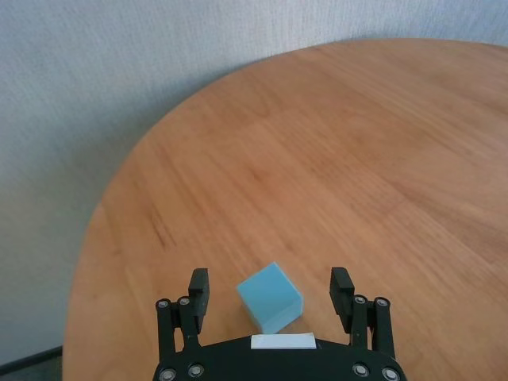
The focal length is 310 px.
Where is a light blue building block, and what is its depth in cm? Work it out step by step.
Pixel: (272, 301)
Edge pixels: (255, 274), (288, 323)
Size in pixels = sqrt((288 - 255)^2 + (323 - 274)^2) = 59 px
Actual size ≈ 3.8 cm
Distance = focal length * actual size / size in pixels = 310 * 3.8 / 59 = 20.0 cm
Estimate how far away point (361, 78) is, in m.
0.383
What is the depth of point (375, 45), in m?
0.431
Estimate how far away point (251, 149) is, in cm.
32.0
